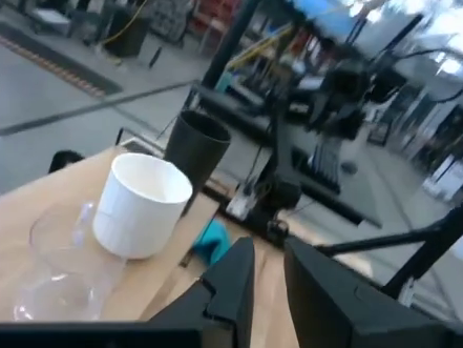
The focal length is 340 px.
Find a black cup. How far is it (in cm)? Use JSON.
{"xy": [200, 140], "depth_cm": 41.4}
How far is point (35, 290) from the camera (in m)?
0.288
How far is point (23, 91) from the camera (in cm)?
252.7
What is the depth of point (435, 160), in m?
4.327
